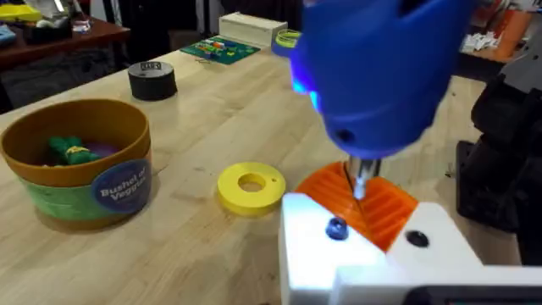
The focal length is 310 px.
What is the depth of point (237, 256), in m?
0.326
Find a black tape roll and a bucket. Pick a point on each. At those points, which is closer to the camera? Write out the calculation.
Black tape roll: pixel (151, 74), depth ~ 57.9 cm
Bucket: pixel (89, 194), depth ~ 29.6 cm
Compare the depths: 29.6 < 57.9
Closer: bucket
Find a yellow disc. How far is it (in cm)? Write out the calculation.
Pixel: (249, 203)
Opposite edges: (218, 189), (284, 189)
Size in pixels = 284 - 218 = 66 px
Real size ~ 8.5 cm
Depth = focal length * real size / size in pixels = 310 * 8.5 / 66 = 39.9 cm
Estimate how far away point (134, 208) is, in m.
0.350
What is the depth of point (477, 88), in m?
0.775
